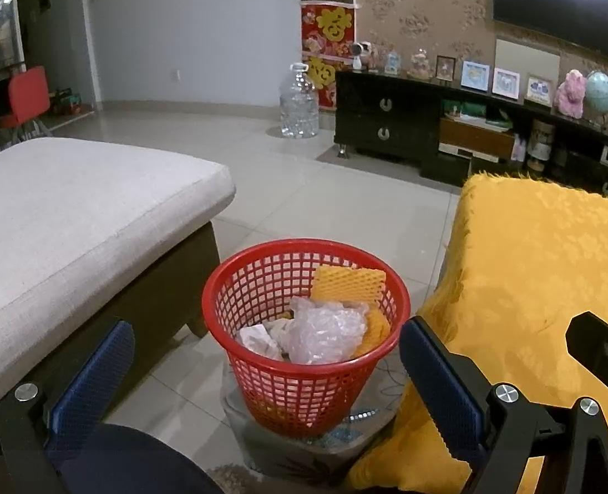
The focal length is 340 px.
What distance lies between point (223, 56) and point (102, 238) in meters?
2.211

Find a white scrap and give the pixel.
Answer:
[258,341]

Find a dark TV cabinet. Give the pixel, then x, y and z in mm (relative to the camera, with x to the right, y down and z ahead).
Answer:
(430,131), at (579, -506, 1415)

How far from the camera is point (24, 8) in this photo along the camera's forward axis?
2583mm

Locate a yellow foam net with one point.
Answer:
(347,284)

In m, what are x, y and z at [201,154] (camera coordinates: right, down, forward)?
(-0.556, -0.510, 1.776)

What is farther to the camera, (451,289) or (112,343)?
(451,289)

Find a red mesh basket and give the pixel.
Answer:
(242,303)

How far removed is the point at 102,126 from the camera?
2403 mm

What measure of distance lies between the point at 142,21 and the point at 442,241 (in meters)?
2.814

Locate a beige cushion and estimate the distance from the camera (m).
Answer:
(3, 237), 0.361 m

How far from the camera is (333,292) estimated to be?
374 millimetres

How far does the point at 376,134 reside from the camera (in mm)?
1513

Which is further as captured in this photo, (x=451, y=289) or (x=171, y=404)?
(x=171, y=404)

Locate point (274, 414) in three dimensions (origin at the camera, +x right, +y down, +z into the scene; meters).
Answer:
(-0.029, 0.185, 0.348)

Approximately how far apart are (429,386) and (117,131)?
2.796m

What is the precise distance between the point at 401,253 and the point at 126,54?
2967 millimetres

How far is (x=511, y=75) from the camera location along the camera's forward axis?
1.155 metres

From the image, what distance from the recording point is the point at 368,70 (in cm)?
143.7

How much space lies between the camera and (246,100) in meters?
2.262

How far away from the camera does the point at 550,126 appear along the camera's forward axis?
1.221 metres

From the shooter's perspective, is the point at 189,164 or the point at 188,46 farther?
the point at 188,46

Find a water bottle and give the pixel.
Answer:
(298, 104)
